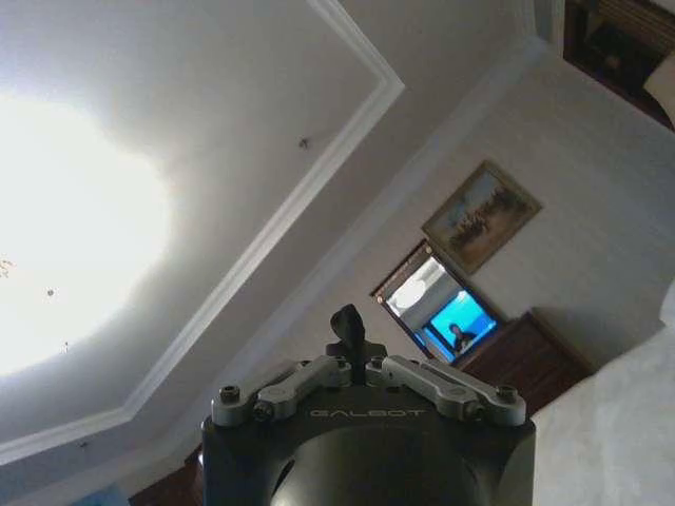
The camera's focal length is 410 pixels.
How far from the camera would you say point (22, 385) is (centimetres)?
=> 277.5
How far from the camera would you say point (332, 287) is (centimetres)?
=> 416.2
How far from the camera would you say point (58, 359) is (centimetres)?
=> 281.2
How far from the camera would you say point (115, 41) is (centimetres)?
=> 161.9
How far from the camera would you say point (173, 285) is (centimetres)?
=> 302.5
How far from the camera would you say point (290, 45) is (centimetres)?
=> 216.2
